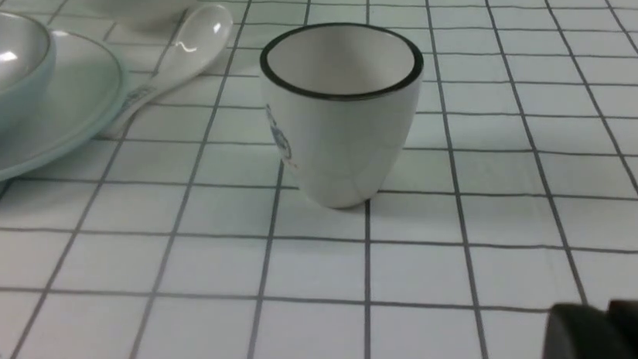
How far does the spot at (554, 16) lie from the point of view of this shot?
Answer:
534 mm
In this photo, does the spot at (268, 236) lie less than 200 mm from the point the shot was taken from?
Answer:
No
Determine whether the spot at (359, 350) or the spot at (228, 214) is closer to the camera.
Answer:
The spot at (359, 350)
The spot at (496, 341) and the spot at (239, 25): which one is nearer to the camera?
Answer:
The spot at (496, 341)
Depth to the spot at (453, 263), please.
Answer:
326 mm
